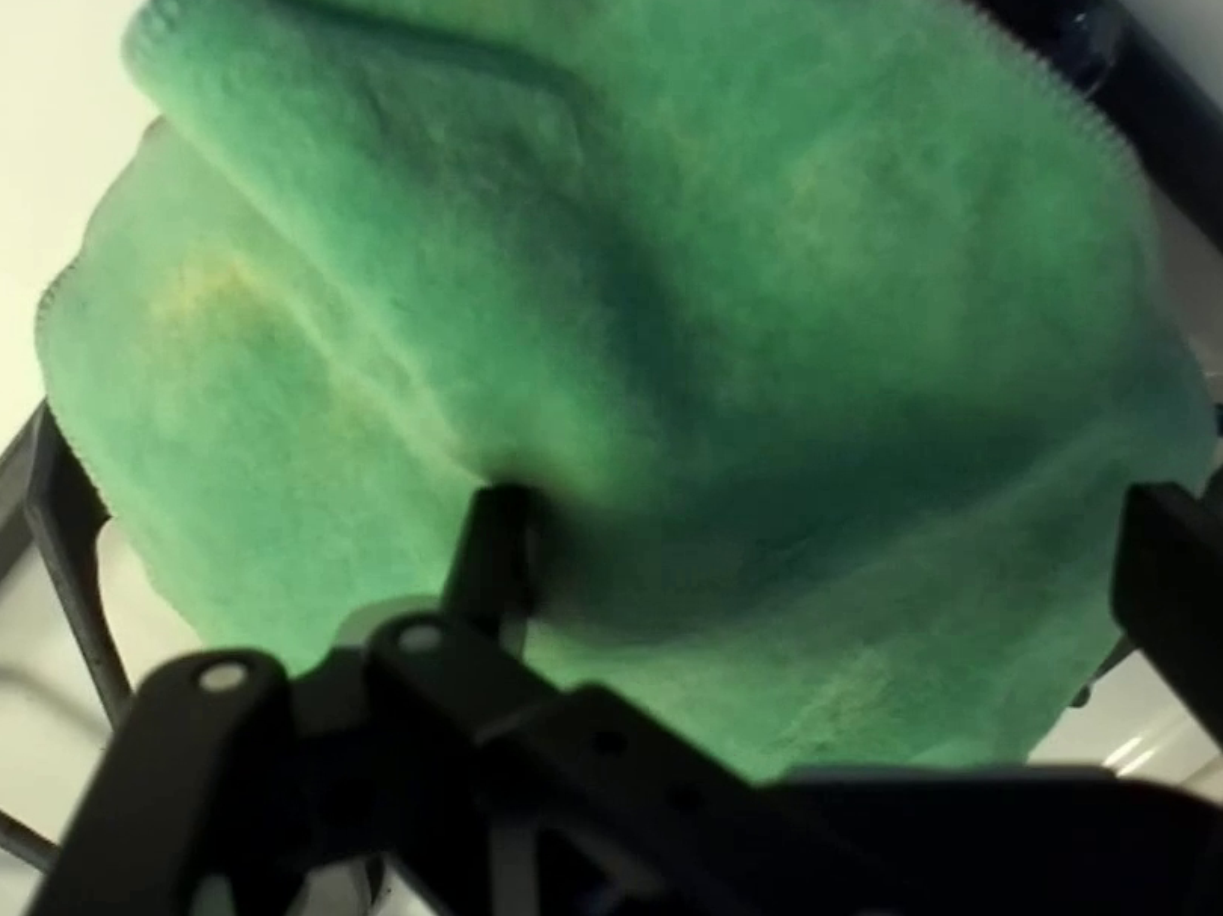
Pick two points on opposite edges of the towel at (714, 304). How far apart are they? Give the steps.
True size ≈ 17.8 cm
Opposite edges: (129, 167), (1209, 420)
Size in the image = √((1209 - 129)² + (420 - 167)²) = 1109 px
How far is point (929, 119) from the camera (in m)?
0.158
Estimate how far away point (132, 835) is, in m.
0.087
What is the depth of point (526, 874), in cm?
9.7
